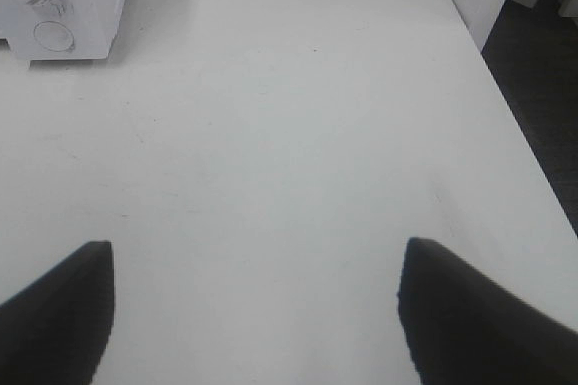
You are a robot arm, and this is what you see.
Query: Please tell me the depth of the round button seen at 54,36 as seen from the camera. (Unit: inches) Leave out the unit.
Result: 19.1
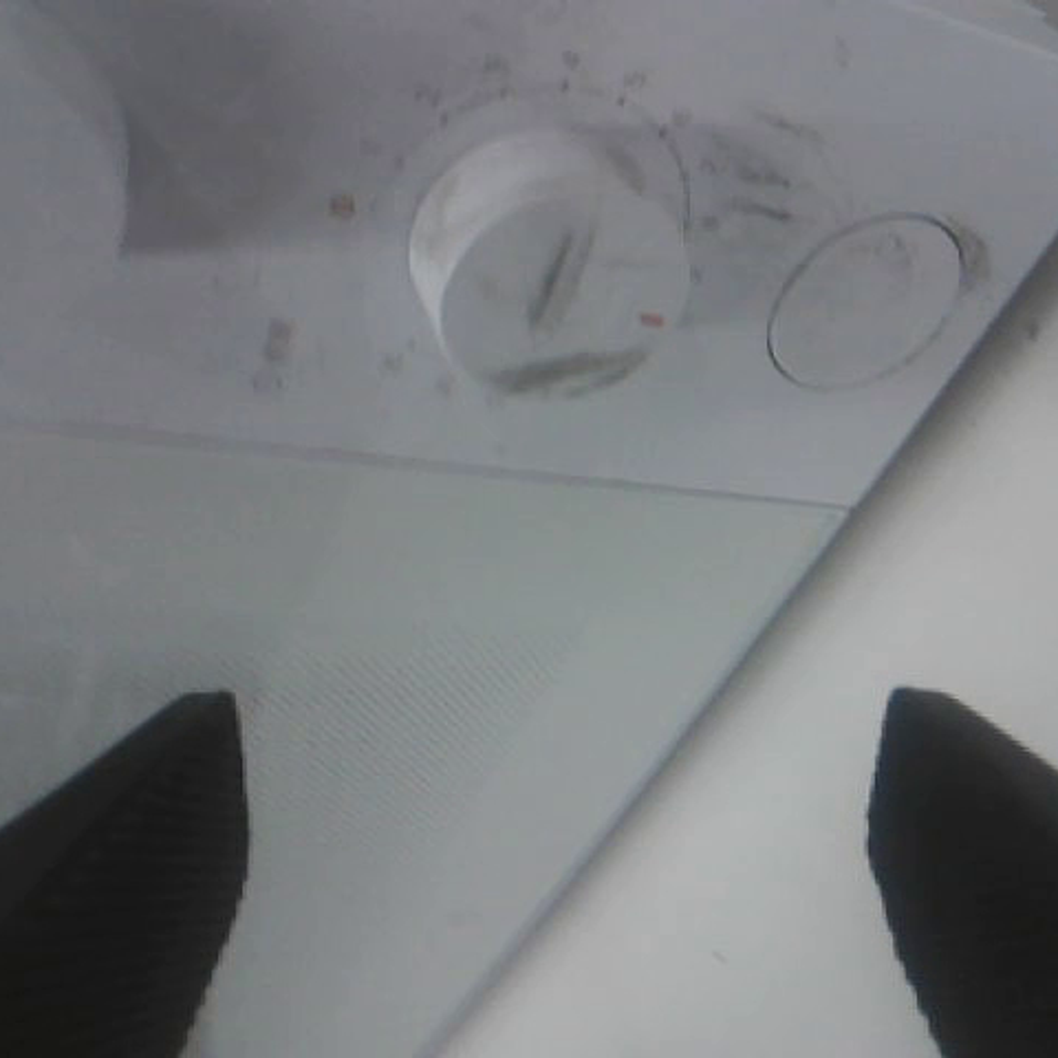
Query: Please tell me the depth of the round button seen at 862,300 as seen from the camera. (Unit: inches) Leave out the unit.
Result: 7.3
